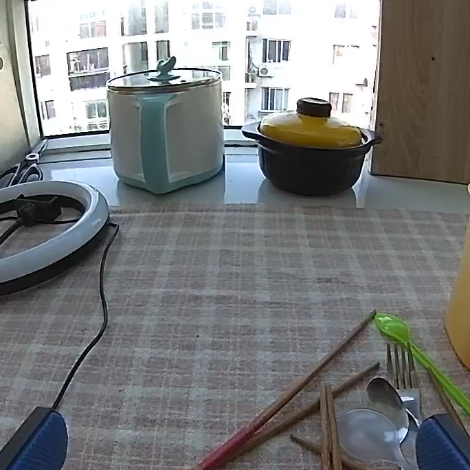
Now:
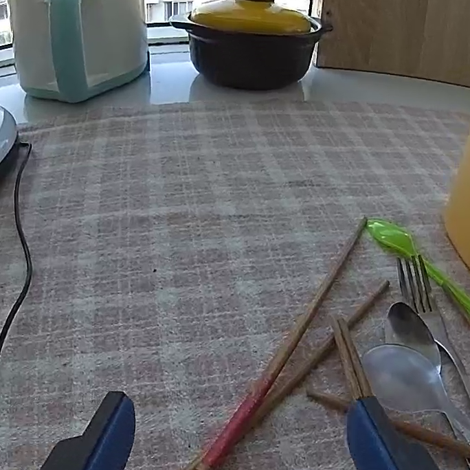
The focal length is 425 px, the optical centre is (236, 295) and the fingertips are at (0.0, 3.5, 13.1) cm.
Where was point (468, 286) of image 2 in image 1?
[453, 372]
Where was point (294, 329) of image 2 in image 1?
[290, 389]
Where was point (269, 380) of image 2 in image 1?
[259, 422]
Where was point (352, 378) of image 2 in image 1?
[325, 431]
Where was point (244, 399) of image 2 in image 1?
[240, 431]
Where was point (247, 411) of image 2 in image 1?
[240, 439]
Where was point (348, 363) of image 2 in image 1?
[325, 420]
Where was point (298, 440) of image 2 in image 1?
[276, 467]
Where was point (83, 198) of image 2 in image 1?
[155, 275]
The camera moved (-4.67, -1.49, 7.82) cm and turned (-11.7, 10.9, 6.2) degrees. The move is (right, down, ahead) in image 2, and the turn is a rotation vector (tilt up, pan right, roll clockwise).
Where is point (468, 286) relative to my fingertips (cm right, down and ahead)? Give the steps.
Same point in image 1: (453, 372)
Lens distortion: large, but it mostly cancels out here
Without the rotation = (453, 372) rotated by (11.7, -10.9, -6.2) degrees = (359, 264)
Parallax in x = 359 - 468 = -109 px
Pixels from centre = 359 - 236 = 123 px
Depth = (focal length * move right - pixels from centre * move ahead) / parallax = (425 * (-4.67) - 123 * 7.82) / (-109) = (-1984.75 - 961.86) / (-109) = -2946.61 / (-109) = 27.0 cm
Right of the camera ≈ 16.5 cm
Down from the camera ≈ -0.6 cm
Offset = (right, down, depth) - fingertips = (16.5, -0.6, 27.0) - (0.0, 3.5, 13.1) = (16.5, -4.1, 13.9) cm
Between the fingers? no
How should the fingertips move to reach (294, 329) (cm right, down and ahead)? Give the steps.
Same point in image 1: (290, 389)
Lens distortion: small
Without the rotation = (290, 389) rotated by (11.7, -10.9, -6.2) degrees = (213, 298)
Parallax in x = 213 - 294 = -81 px
Pixels from centre = 213 - 236 = -23 px
Depth = (focal length * move right - pixels from centre * move ahead) / parallax = (425 * (-4.67) - (-23) * 7.82) / (-81) = (-1984.75 - (-179.86)) / (-81) = -1804.89 / (-81) = 22.3 cm
Right of the camera = (x - centre x) * depth / focal length = (294 - 236) * 22.3 / 425 = 3.0 cm
Down from the camera = (y - centre y) * depth / focal length = (329 - 295) * 22.3 / 425 = 1.8 cm
Offset = (right, down, depth) - fingertips = (3.0, 1.8, 22.3) - (0.0, 3.5, 13.1) = (3.0, -1.7, 9.2) cm
Between the fingers? no
